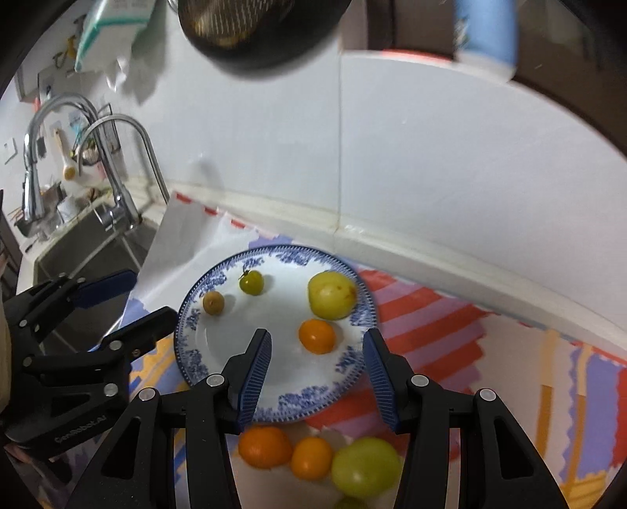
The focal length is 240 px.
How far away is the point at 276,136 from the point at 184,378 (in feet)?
0.91

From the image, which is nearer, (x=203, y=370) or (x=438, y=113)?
(x=438, y=113)

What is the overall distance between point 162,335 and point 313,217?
0.23m

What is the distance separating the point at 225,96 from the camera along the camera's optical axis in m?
0.23

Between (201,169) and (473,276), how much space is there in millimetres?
429

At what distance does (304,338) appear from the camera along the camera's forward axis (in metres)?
0.21

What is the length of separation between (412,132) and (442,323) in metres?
0.20

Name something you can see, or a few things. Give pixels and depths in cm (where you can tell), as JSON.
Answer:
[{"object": "yellow-green fruit", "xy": [330, 296], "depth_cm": 21.9}, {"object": "blue-and-white plate", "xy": [220, 364]}, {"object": "small tan fruit", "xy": [214, 302], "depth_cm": 24.6}, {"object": "small green fruit", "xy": [251, 282], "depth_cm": 26.2}]

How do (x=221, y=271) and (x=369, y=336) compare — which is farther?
(x=221, y=271)

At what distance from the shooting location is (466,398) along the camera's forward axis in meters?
0.07

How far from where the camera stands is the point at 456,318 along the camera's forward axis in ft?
0.77

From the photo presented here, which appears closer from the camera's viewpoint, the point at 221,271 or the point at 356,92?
the point at 356,92

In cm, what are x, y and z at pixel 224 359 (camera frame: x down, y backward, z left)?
(9.0, -21.6, 9.2)

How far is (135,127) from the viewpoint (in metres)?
0.20

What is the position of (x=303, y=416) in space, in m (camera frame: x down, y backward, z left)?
(0.119, -0.170, 0.011)

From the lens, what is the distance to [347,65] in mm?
158

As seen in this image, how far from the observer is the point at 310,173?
26.4cm

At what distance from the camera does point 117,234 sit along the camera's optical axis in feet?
1.41
